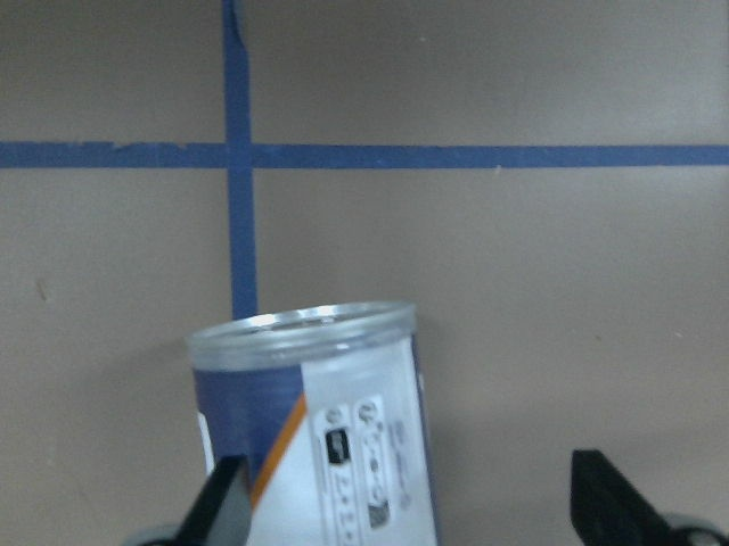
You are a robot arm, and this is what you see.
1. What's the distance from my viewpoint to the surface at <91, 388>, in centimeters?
approx. 19.8 cm
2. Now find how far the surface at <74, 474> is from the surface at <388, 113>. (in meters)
approx. 0.187 m
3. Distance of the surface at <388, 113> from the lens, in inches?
approx. 8.7 in
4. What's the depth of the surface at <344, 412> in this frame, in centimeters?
approx. 14.6 cm
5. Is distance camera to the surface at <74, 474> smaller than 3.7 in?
no
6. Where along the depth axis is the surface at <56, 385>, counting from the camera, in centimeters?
approx. 19.6 cm
